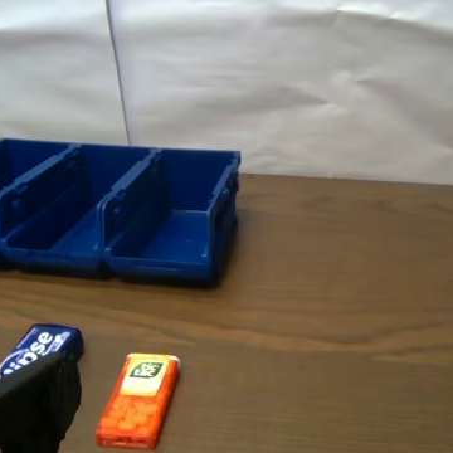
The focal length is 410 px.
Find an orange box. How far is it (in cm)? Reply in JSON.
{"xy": [140, 399], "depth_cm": 26.4}
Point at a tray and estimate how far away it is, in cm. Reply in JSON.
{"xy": [165, 267], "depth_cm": 37.1}
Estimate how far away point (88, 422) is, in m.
0.265
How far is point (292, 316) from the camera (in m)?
0.361
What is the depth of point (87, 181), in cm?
48.2
